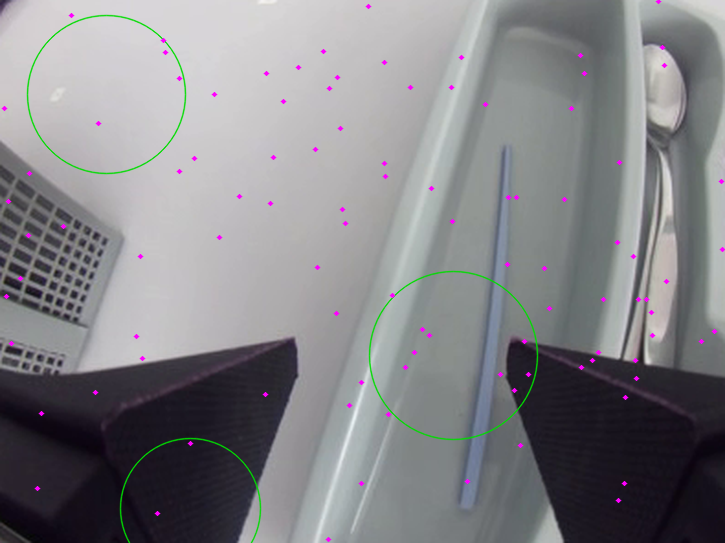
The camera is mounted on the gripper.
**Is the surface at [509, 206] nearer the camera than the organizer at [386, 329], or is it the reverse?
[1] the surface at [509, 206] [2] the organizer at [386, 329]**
2

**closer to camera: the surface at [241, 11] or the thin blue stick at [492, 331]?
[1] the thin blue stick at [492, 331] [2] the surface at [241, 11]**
1

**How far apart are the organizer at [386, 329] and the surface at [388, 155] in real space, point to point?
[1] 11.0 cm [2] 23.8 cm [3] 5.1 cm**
1

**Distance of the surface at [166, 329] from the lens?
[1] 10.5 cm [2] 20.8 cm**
2

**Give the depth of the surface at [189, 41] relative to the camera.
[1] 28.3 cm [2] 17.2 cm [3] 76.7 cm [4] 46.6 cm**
1

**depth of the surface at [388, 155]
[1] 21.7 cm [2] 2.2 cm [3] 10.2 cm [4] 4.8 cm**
1

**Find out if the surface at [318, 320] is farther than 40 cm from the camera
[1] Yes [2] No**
2

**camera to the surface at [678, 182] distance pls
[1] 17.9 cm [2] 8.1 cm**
1

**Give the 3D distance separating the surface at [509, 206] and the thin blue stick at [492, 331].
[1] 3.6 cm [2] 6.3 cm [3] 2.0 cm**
2

